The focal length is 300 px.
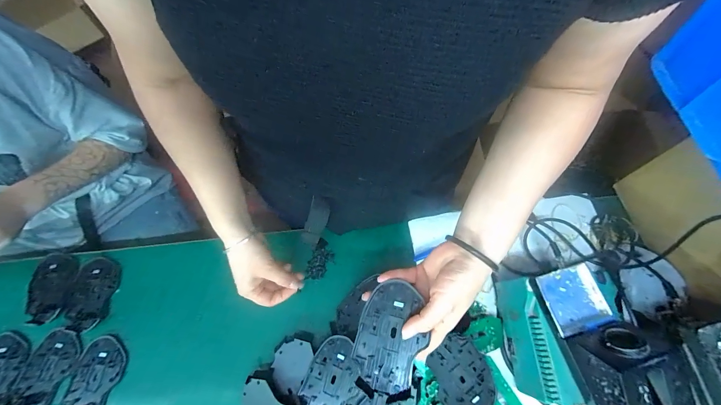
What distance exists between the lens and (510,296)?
0.41 metres

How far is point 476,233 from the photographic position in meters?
0.31

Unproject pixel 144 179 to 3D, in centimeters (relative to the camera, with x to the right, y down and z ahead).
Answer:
(-51.4, -5.4, 72.1)

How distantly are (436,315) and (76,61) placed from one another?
28.34 inches

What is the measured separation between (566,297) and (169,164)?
884 mm

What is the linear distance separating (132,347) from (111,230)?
0.35m

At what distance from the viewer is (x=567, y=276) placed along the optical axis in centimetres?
37.0

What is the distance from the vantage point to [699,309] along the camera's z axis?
1.336 ft

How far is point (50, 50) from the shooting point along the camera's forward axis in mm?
492

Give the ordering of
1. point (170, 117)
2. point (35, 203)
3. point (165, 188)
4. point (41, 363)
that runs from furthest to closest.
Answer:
1. point (165, 188)
2. point (35, 203)
3. point (41, 363)
4. point (170, 117)

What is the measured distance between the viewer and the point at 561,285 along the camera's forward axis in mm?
367

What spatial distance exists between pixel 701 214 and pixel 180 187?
1025 millimetres

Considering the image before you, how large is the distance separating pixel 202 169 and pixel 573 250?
0.56 meters

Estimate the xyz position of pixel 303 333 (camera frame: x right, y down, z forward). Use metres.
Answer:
(-0.085, 0.195, 0.450)

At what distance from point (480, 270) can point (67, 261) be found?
0.66 metres

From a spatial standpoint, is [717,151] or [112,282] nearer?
[717,151]

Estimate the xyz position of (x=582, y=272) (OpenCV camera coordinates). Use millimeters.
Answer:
(271, 86, 370)

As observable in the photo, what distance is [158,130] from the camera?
35.7 cm

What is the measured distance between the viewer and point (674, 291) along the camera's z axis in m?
0.42

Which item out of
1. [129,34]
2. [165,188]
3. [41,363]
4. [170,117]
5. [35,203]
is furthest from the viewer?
[165,188]

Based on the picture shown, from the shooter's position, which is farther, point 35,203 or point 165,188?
point 165,188

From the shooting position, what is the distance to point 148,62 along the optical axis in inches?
13.00
